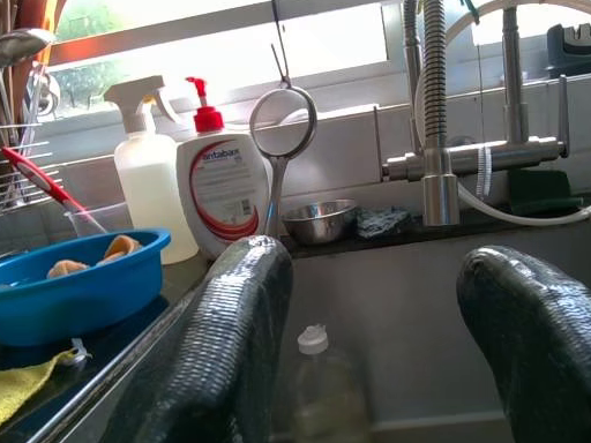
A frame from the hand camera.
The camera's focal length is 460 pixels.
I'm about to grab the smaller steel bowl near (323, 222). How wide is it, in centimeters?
7.5 cm
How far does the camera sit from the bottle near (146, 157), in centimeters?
50.0 cm
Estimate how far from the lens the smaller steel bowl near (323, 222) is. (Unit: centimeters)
48.5 cm
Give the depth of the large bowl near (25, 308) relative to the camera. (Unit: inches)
12.7 in
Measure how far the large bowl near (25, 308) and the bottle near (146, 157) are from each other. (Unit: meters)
0.224 m
